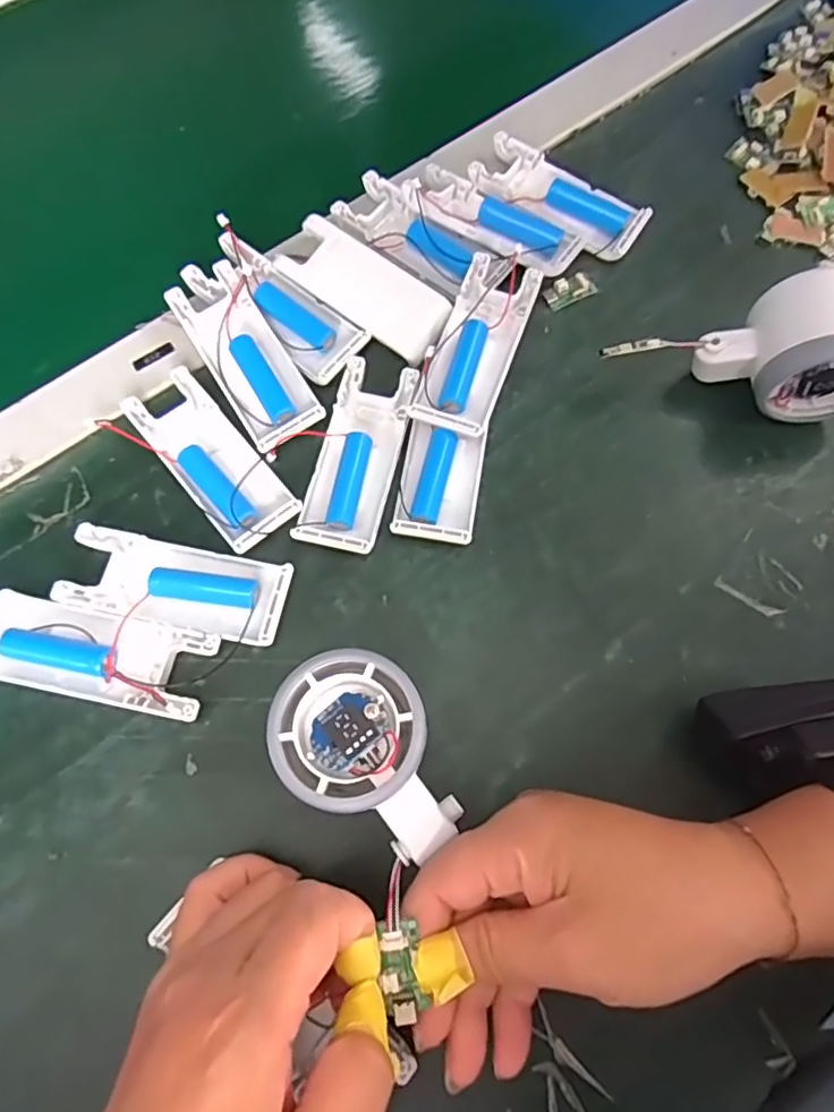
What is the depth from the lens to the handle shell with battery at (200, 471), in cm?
32.2
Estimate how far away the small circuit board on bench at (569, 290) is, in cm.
36.8
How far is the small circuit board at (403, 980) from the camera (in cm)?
22.4
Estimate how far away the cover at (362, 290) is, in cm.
35.0
